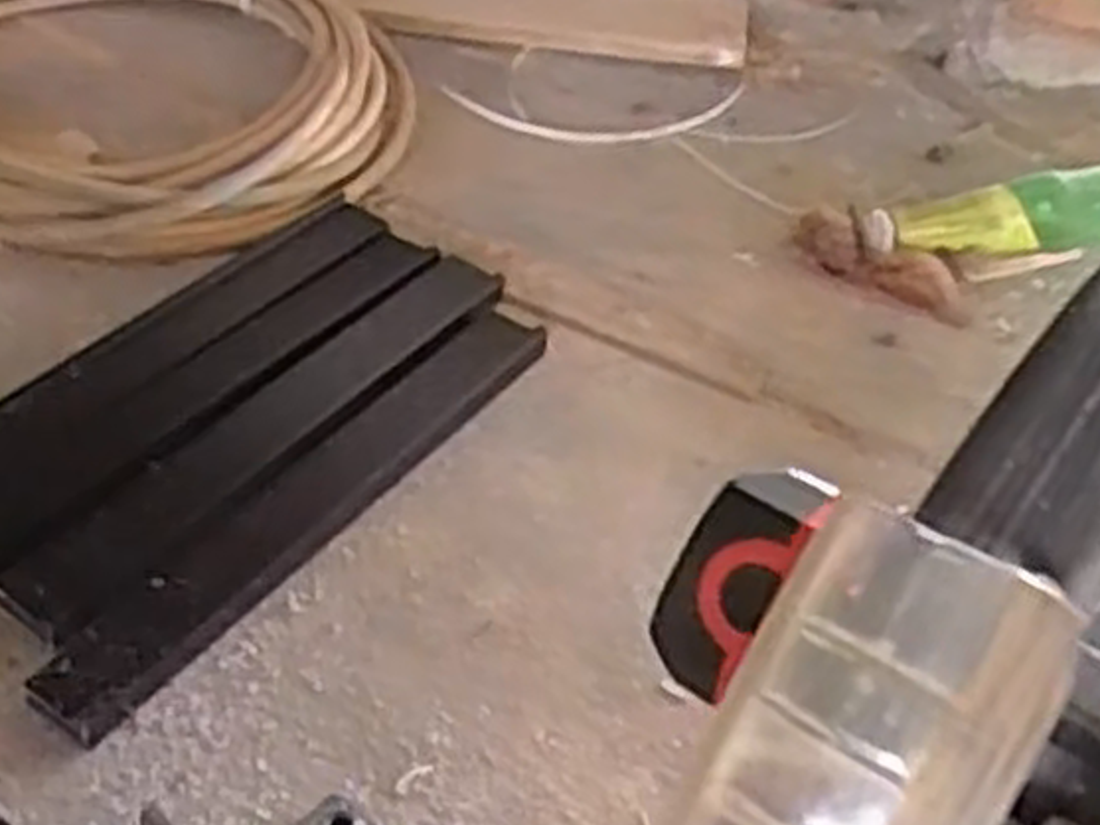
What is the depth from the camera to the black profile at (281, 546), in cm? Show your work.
Opposite edges: (50, 719), (509, 322)
Real span parallel to the image plane: about 34.0 cm
Apparent span = sqrt((509 - 50)^2 + (719 - 322)^2) = 607 px
Focal length: about 1490 px
Distance from the camera = focal length * real span / apparent span = 1490 * 34.0 / 607 = 83.5 cm
